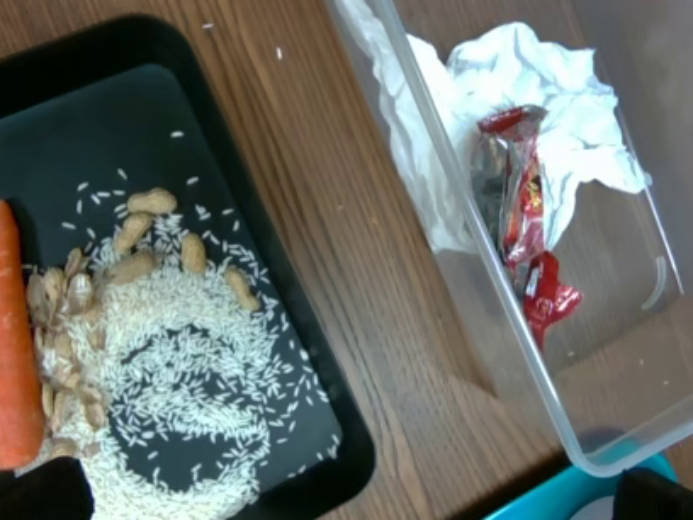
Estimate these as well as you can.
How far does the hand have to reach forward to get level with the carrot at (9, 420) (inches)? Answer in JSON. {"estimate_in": 5.6}
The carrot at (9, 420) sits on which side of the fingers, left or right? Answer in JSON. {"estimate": "left"}
